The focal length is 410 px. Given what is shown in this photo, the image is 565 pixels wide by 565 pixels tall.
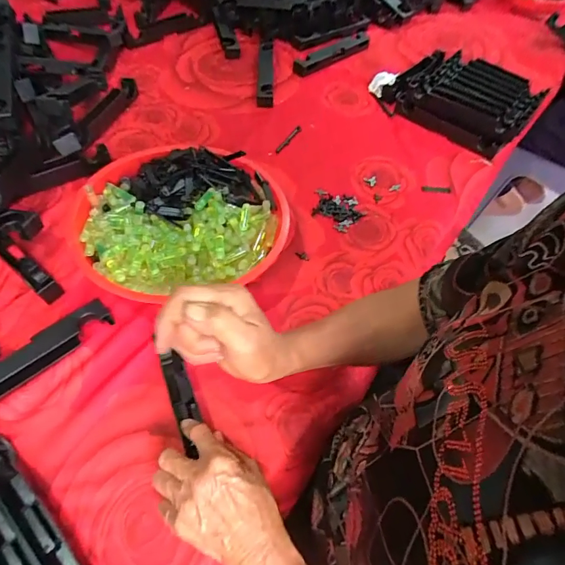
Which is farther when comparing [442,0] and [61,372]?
[442,0]

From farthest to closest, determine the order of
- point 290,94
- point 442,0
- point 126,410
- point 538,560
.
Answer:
point 442,0 → point 290,94 → point 126,410 → point 538,560

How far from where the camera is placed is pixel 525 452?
0.196 meters

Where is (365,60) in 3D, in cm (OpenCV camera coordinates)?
(17.4, -46.5, 86.0)

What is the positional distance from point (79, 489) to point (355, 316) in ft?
0.997

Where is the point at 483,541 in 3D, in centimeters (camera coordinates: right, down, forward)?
(9.8, 12.7, 20.0)

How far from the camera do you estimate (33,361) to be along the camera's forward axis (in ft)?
1.405

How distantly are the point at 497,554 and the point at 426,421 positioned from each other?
0.099 meters

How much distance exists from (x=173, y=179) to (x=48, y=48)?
59.1 centimetres

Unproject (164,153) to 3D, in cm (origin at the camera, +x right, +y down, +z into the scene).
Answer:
(-16.1, -17.6, 56.0)

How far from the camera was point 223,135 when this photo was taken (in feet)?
2.358

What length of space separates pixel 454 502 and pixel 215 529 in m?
0.188

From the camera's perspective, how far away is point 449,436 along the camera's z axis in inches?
10.07

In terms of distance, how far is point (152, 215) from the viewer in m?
0.485

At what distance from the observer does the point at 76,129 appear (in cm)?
61.1

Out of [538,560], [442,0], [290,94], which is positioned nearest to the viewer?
[538,560]

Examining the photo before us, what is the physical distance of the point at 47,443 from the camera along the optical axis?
401 millimetres

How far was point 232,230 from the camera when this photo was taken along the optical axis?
486 mm

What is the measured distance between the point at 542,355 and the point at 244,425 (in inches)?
11.22

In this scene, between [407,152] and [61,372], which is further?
[407,152]

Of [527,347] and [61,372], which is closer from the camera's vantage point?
[527,347]

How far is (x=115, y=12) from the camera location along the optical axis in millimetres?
868

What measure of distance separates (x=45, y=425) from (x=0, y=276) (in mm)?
215
